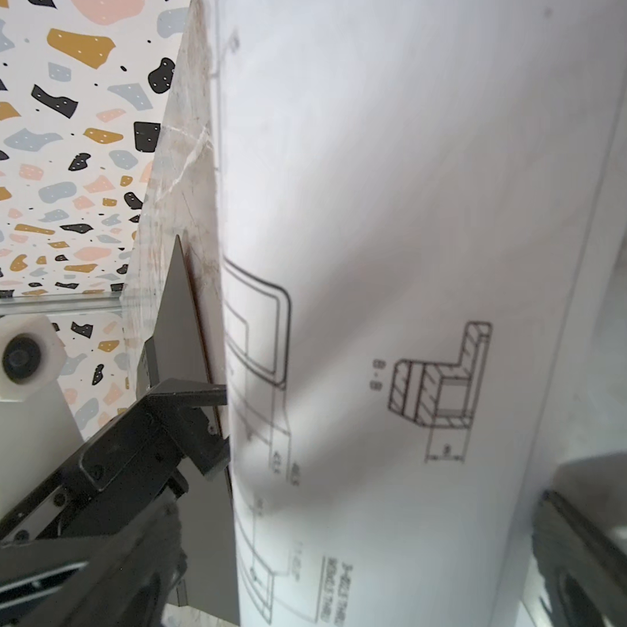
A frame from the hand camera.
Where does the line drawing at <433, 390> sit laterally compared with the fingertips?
17 mm right
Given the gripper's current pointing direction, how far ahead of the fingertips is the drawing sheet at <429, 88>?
8 mm
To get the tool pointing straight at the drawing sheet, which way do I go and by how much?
13 mm right; 87 mm up
